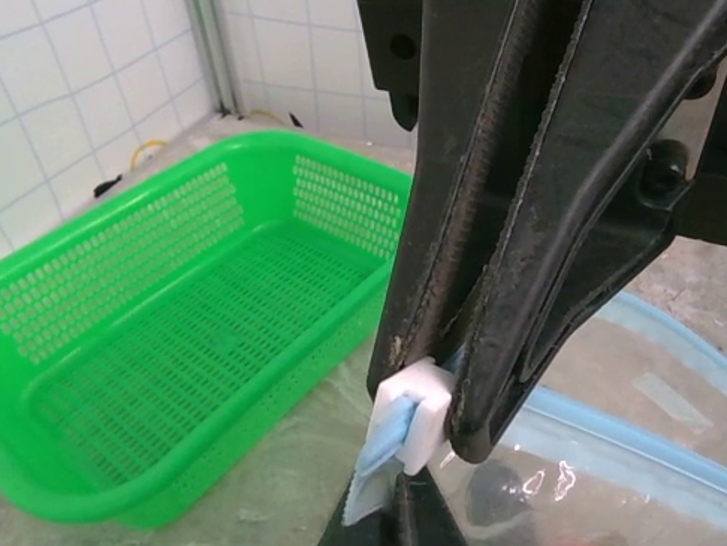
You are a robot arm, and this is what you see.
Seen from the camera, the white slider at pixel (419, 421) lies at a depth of 8 centimeters.
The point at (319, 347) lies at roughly 39 centimeters from the camera.
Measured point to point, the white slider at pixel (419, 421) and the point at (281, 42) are 83 centimeters apart.
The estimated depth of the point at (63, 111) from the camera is 69 centimeters.
